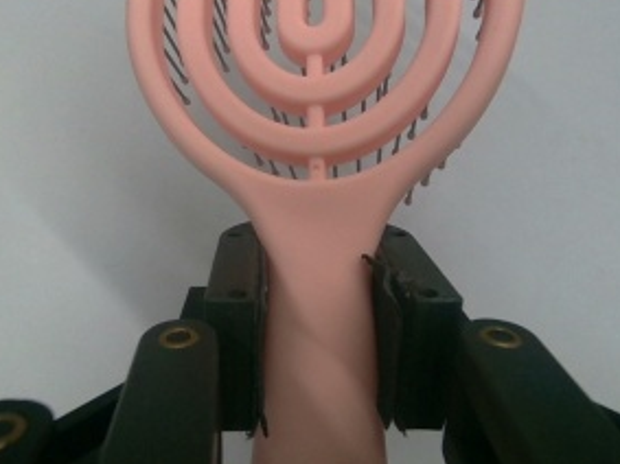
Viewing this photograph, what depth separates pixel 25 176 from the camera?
5.57 inches

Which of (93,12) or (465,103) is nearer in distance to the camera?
(465,103)

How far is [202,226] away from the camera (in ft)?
0.48

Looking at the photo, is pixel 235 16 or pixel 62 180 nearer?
pixel 235 16

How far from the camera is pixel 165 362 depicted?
0.205 ft

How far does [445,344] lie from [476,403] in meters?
0.01

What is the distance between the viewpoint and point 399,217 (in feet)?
0.52

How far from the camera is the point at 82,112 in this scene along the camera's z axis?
153mm

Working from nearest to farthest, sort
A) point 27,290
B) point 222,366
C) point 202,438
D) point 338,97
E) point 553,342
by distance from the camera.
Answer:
point 202,438 → point 222,366 → point 338,97 → point 27,290 → point 553,342

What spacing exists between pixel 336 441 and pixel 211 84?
0.07 m

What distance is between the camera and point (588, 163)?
0.18 m

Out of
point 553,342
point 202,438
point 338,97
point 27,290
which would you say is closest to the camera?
point 202,438

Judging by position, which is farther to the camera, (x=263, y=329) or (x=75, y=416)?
(x=263, y=329)

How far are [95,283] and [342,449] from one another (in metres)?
0.09

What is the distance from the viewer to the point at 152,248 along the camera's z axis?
14.0 centimetres

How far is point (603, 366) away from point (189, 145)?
0.14 metres

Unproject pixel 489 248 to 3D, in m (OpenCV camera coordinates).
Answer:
(0.058, 0.005, 0.161)

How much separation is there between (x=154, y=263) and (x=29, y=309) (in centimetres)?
3.6

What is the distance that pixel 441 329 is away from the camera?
0.244ft

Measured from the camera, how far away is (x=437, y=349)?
7.5 centimetres

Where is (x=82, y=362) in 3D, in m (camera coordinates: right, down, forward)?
(-0.062, 0.036, 0.125)

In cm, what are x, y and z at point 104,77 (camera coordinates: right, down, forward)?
(-7.2, -5.4, 16.0)

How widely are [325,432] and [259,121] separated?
0.06m
